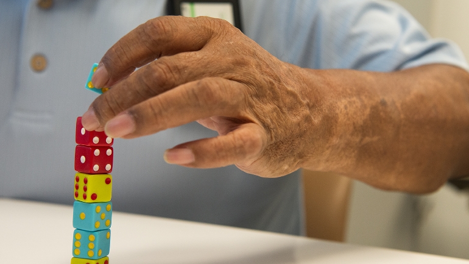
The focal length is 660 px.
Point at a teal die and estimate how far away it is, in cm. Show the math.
Pixel: (92, 216)
Edge pixels: (73, 216), (111, 215)
Size in pixels = √((111 - 73)² + (216 - 215)²) = 38 px
Physical size ≈ 2.3 cm
Distance from the camera = focal length × physical size / size in pixels = 660 × 2.3 / 38 = 39.9 cm
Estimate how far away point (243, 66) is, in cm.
37.4
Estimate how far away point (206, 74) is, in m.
0.363
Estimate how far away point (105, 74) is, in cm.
36.3
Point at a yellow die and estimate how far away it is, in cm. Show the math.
Pixel: (93, 187)
Edge pixels: (75, 186), (111, 188)
Size in pixels = √((111 - 75)² + (188 - 186)²) = 36 px
Physical size ≈ 2.2 cm
Distance from the camera = focal length × physical size / size in pixels = 660 × 2.2 / 36 = 40.3 cm
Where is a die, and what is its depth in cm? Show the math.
Pixel: (94, 159)
Edge pixels: (75, 158), (112, 160)
Size in pixels = √((112 - 75)² + (160 - 158)²) = 37 px
Physical size ≈ 2.2 cm
Distance from the camera = focal length × physical size / size in pixels = 660 × 2.2 / 37 = 39.2 cm
